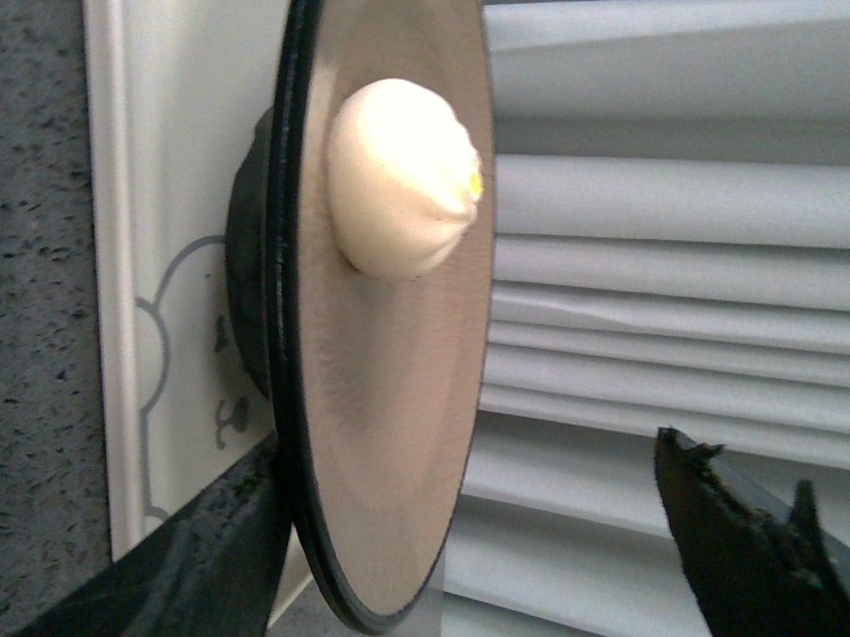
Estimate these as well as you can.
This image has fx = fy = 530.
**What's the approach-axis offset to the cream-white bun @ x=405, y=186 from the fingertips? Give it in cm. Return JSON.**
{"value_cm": 6}

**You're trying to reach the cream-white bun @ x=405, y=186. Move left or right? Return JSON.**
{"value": "left"}

